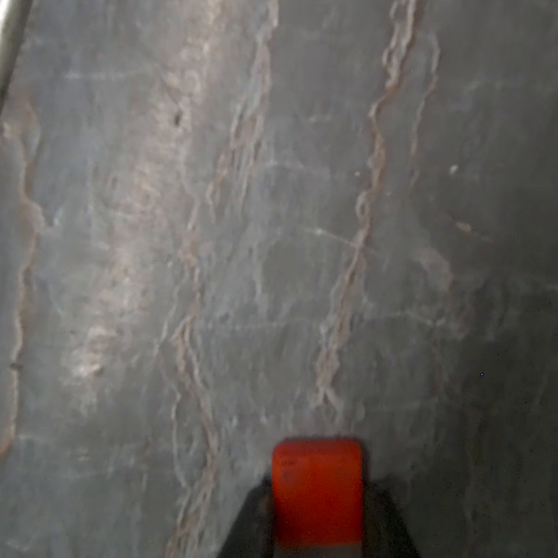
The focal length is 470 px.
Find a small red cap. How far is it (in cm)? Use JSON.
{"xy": [315, 467], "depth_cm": 9.0}
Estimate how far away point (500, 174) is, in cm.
8.8
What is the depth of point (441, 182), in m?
0.088
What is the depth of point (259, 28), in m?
0.085
